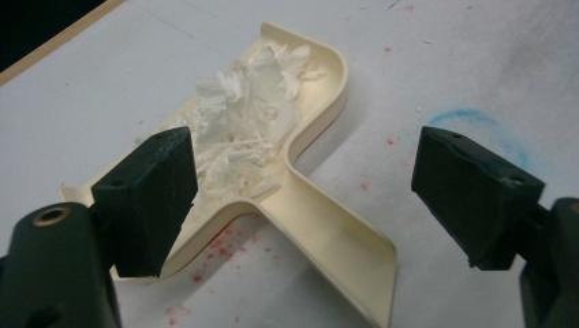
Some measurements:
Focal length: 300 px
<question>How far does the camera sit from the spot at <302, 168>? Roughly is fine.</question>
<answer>Its depth is about 161 mm.</answer>
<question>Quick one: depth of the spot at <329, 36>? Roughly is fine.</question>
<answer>Depth: 212 mm.</answer>
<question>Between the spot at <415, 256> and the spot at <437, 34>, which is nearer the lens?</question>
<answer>The spot at <415, 256> is nearer the lens.</answer>
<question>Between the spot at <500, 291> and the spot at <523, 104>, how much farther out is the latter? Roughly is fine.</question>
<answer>36 mm farther.</answer>
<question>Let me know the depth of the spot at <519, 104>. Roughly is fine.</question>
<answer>Close to 147 mm.</answer>
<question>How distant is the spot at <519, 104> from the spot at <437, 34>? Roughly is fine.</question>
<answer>Looks like 68 mm.</answer>
